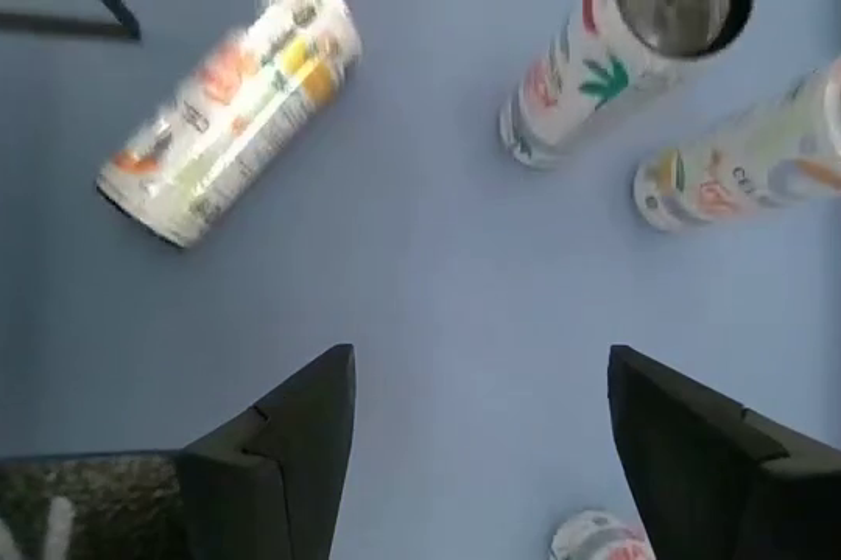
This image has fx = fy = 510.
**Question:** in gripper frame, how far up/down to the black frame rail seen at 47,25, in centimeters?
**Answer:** Move the gripper 9.4 centimeters up.

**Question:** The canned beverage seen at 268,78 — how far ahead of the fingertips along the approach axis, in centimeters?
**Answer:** Something like 17.5 centimeters.

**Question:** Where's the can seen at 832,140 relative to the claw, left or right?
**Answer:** The can seen at 832,140? right.

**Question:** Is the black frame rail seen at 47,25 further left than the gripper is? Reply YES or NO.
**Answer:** YES

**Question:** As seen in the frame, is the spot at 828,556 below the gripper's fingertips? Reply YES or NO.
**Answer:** YES.

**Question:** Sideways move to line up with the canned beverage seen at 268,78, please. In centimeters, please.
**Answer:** Looks like 9.7 centimeters left.

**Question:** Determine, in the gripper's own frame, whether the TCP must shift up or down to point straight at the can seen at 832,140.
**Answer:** The gripper should go up.

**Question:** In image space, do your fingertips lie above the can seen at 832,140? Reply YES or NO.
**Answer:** NO.

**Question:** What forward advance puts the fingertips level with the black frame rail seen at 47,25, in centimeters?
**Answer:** Roughly 22.7 centimeters.

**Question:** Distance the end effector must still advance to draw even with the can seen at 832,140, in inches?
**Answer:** That'd be 4.2 inches.

